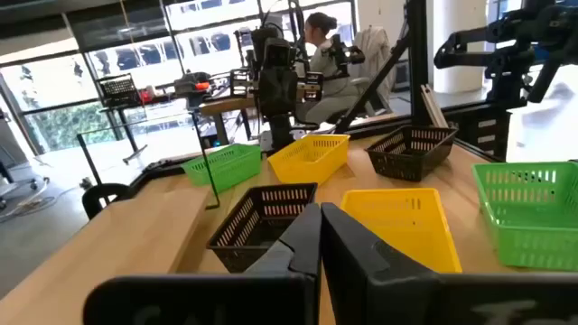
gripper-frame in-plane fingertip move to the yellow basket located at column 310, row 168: right: 2.3 centimetres, down: 13.7 centimetres
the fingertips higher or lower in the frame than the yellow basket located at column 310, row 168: lower
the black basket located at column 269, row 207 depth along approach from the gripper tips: 32.1 centimetres
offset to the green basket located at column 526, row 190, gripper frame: right: 29.9 centimetres, down: 10.6 centimetres, forward: 25.2 centimetres
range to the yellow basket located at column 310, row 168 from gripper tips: 44.0 centimetres
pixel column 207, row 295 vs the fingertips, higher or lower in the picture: lower
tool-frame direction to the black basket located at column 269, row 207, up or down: down
